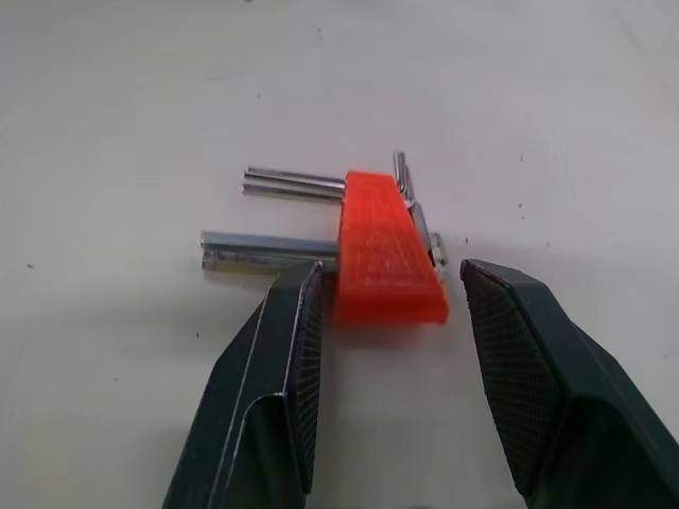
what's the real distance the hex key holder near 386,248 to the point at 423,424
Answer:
1.6 inches
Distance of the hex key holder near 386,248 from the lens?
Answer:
4.0 inches
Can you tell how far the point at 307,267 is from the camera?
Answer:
3.9 inches
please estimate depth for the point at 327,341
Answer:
3.8 inches
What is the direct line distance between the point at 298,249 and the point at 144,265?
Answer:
1.4 inches
